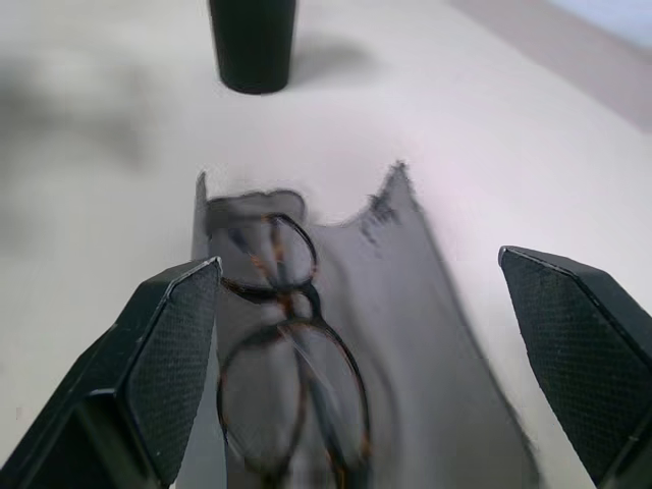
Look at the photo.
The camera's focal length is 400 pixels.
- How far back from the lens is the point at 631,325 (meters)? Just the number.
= 0.064
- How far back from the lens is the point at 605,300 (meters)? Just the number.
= 0.069
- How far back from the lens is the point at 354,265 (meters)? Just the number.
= 0.216
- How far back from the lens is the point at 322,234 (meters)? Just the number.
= 0.227
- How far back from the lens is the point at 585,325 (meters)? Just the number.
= 0.070
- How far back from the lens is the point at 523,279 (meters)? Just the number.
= 0.093
